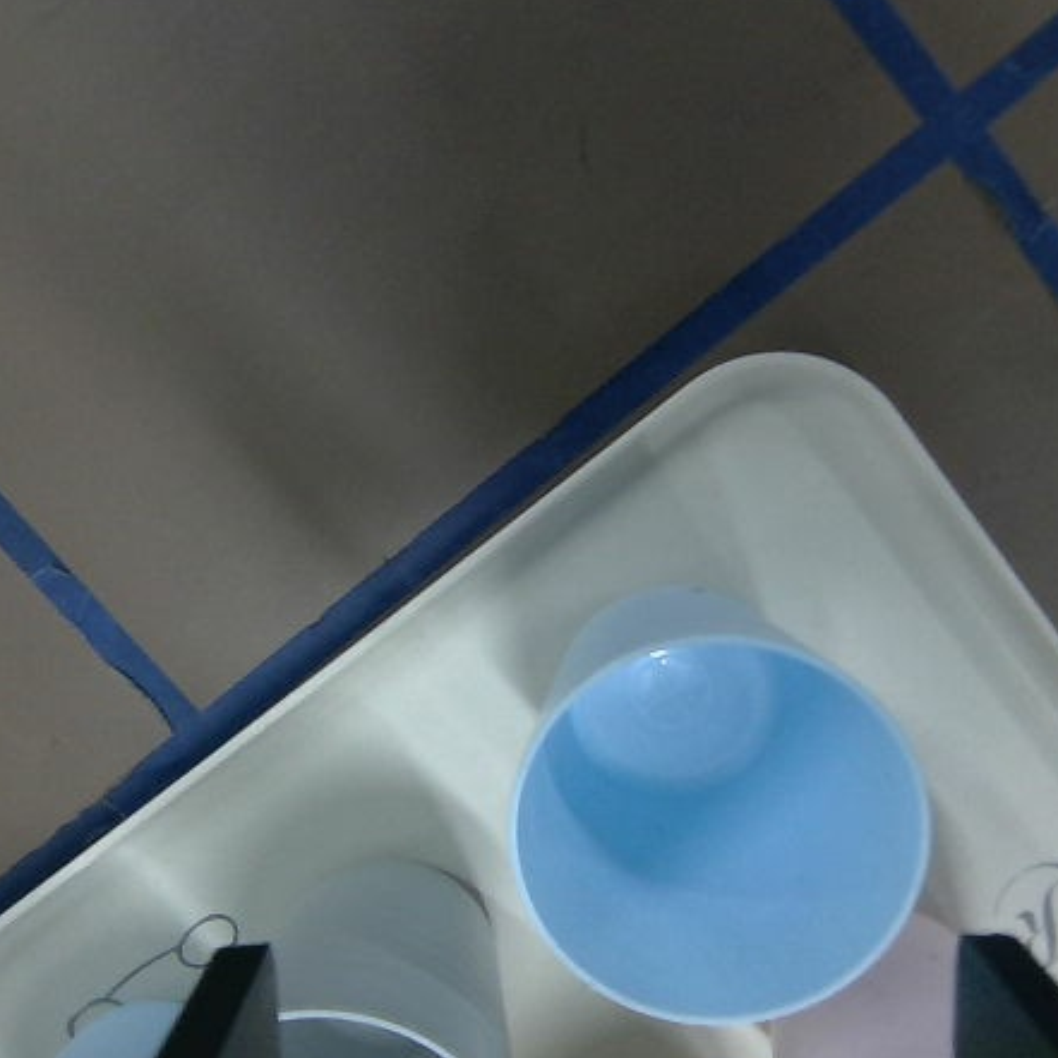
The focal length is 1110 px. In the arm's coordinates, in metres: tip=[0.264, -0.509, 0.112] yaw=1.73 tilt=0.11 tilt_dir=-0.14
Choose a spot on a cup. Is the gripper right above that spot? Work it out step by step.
Cup: at (720, 826)
Where the gripper would land: (589, 718)
Offset right in the image: about 0.028 m
Offset up in the image: about -0.019 m
Image right, in the arm's axes = (cos(yaw), sin(yaw)) = (cos(1.73), sin(1.73)) = (-0.159, 0.987)
Image up, in the arm's axes = (-sin(yaw), cos(yaw)) = (-0.987, -0.159)
Move = offset right * image right + offset up * image up = 0.028 * (-0.159, 0.987) + (-0.019) * (-0.987, -0.159) = (0.014, 0.031) m
Goal = tip + move = (0.264, -0.509) + (0.014, 0.031) = (0.278, -0.478) m
Distance to move = sqrt(0.014^2 + 0.031^2) = 0.034 m
Lined up (within 0.02 m)? 0.034 >= 0.02, so no
